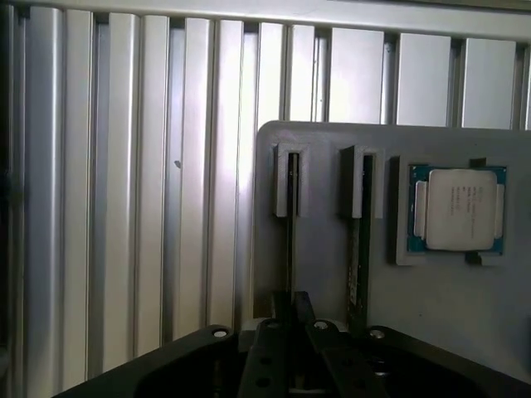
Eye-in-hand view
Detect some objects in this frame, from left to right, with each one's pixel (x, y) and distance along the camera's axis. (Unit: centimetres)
1. computer processor chip: [451, 209], 16.8 cm
2. gray plastic tray: [481, 314], 18.6 cm

